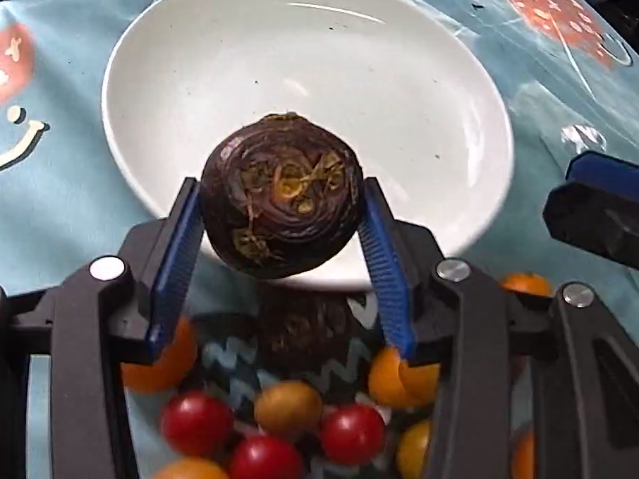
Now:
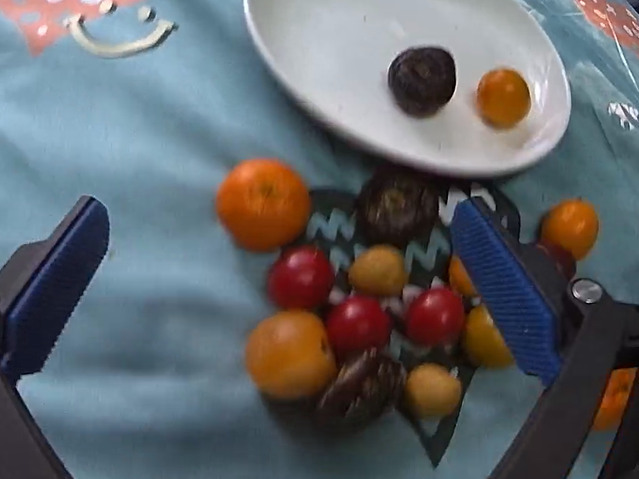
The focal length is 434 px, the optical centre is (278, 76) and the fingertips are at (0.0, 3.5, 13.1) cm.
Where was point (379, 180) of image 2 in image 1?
[277, 302]
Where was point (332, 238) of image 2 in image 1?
[231, 367]
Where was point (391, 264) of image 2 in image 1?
[297, 405]
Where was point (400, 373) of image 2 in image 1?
out of view
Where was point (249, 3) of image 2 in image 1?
[108, 94]
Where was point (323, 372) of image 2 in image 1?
out of view
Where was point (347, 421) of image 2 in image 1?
out of view
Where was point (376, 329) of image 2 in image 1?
[286, 470]
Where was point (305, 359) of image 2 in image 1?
out of view
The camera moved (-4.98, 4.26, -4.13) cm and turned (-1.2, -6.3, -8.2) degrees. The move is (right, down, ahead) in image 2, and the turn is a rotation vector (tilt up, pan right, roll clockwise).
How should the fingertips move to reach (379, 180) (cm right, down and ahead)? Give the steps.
Same point in image 1: (277, 302)
Lens distortion: too large to triangulate
Depth ~ 22.2 cm
Right of the camera ~ 5.4 cm
Down from the camera ~ 5.6 cm
Offset = (right, down, depth) - fingertips = (5.4, 5.6, 22.2) - (0.0, 3.5, 13.1) = (5.4, 2.1, 9.1) cm
Would the fingertips close on that exact spot? no
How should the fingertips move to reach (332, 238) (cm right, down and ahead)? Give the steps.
Same point in image 1: (231, 367)
Lens distortion: too large to triangulate
Depth ~ 21.3 cm
Right of the camera ~ 2.8 cm
Down from the camera ~ 8.4 cm
Offset = (right, down, depth) - fingertips = (2.8, 8.4, 21.3) - (0.0, 3.5, 13.1) = (2.8, 4.9, 8.2) cm
Would the fingertips close on that exact spot? no
